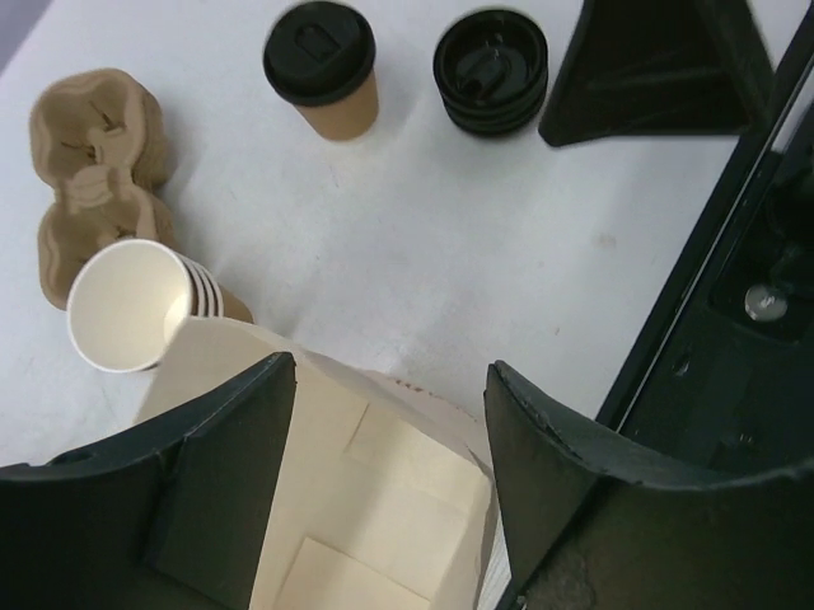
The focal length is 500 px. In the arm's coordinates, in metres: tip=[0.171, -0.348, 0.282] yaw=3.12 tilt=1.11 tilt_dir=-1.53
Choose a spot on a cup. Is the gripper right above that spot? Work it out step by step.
Cup: pixel (134, 292)
Where the gripper would land: (443, 404)
Error right in the picture ≈ -0.205 m
Error up in the picture ≈ 0.069 m
Picture right, in the arm's axes = (cos(yaw), sin(yaw)) = (cos(3.12), sin(3.12)) = (-1.000, 0.022)
Picture up, in the arm's axes = (-sin(yaw), cos(yaw)) = (-0.022, -1.000)
Move = error right * picture right + error up * picture up = -0.205 * (-1.000, 0.022) + 0.069 * (-0.022, -1.000) = (0.203, -0.074) m
Goal = tip + move = (0.171, -0.348) + (0.203, -0.074) = (0.374, -0.422) m
Distance to move = sqrt(0.203^2 + (-0.074)^2) = 0.216 m
Lined up (within 0.02 m)? 0.216 >= 0.02, so no
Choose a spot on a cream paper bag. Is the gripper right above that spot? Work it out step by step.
Cream paper bag: pixel (383, 517)
Where the gripper would land: (443, 404)
Error right in the picture ≈ -0.049 m
Error up in the picture ≈ -0.090 m
Picture right, in the arm's axes = (cos(yaw), sin(yaw)) = (cos(3.12), sin(3.12)) = (-1.000, 0.022)
Picture up, in the arm's axes = (-sin(yaw), cos(yaw)) = (-0.022, -1.000)
Move = error right * picture right + error up * picture up = -0.049 * (-1.000, 0.022) + (-0.090) * (-0.022, -1.000) = (0.051, 0.089) m
Goal = tip + move = (0.171, -0.348) + (0.051, 0.089) = (0.222, -0.259) m
Distance to move = sqrt(0.051^2 + 0.089^2) = 0.103 m
Lined up (within 0.02 m)? 0.103 >= 0.02, so no
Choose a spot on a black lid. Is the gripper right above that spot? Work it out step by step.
Black lid: pixel (321, 45)
Where the gripper would land: (443, 404)
Error right in the picture ≈ -0.084 m
Error up in the picture ≈ 0.256 m
Picture right, in the arm's axes = (cos(yaw), sin(yaw)) = (cos(3.12), sin(3.12)) = (-1.000, 0.022)
Picture up, in the arm's axes = (-sin(yaw), cos(yaw)) = (-0.022, -1.000)
Move = error right * picture right + error up * picture up = -0.084 * (-1.000, 0.022) + 0.256 * (-0.022, -1.000) = (0.078, -0.258) m
Goal = tip + move = (0.171, -0.348) + (0.078, -0.258) = (0.249, -0.606) m
Distance to move = sqrt(0.078^2 + (-0.258)^2) = 0.270 m
Lined up (within 0.02 m)? 0.270 >= 0.02, so no
